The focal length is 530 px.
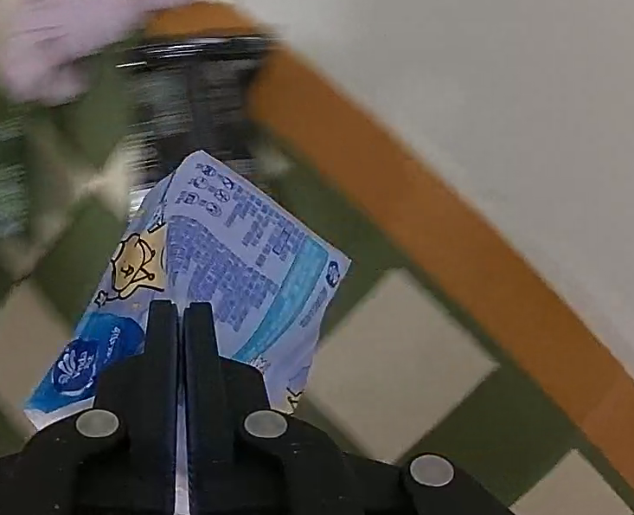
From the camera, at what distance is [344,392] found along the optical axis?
0.884 ft

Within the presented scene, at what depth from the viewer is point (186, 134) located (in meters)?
0.247

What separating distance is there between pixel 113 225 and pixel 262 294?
0.154 m

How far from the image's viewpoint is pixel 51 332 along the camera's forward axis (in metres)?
0.286

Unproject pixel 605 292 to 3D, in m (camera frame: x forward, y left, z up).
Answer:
(0.251, -0.153, -0.023)

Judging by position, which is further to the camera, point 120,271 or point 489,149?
point 489,149

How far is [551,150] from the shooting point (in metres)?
0.248

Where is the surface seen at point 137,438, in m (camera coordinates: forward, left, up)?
(0.081, 0.028, -0.031)

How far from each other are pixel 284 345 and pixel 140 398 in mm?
72

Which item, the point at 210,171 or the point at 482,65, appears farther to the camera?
the point at 482,65

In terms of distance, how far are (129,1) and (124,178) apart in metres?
0.096

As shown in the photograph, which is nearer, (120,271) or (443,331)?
(120,271)

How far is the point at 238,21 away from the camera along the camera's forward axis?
0.257m

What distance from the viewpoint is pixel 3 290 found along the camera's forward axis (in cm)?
28.8

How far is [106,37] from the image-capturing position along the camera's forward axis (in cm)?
23.9

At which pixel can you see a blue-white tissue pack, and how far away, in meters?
(223, 275), 0.153 meters

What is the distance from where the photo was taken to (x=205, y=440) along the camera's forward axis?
8.2 centimetres

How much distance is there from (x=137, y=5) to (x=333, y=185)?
0.132 meters
